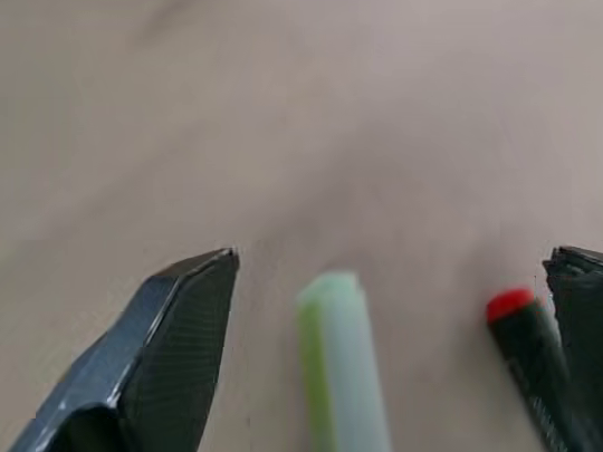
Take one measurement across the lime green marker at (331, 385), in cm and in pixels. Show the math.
Real size ≈ 2.1 cm
Edge pixels: (305, 390), (377, 378)
Size in pixels = √((377 − 305)² + (390 − 378)²) = 73 px
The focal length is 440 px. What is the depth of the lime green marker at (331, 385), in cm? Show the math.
Depth = focal length × real size / size in pixels = 440 × 2.1 / 73 = 12.7 cm
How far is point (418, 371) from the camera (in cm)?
13.1
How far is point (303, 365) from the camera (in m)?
0.12
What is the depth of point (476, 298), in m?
0.15
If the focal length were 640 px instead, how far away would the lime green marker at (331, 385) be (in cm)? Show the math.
Depth = focal length × real size / size in pixels = 640 × 2.1 / 73 = 18.4 cm
